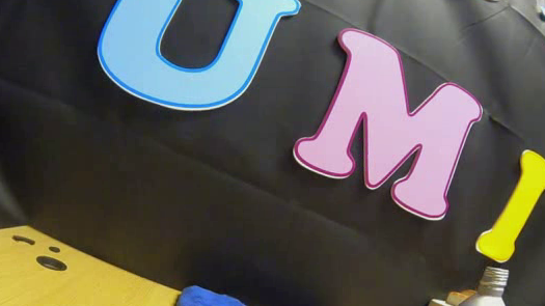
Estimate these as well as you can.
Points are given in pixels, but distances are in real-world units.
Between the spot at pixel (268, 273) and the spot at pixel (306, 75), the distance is 458 mm.
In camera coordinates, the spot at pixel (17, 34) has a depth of 526 mm.
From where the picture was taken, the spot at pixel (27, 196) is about 591 mm away.
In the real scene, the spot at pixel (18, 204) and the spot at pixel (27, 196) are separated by 41 mm, point to point.
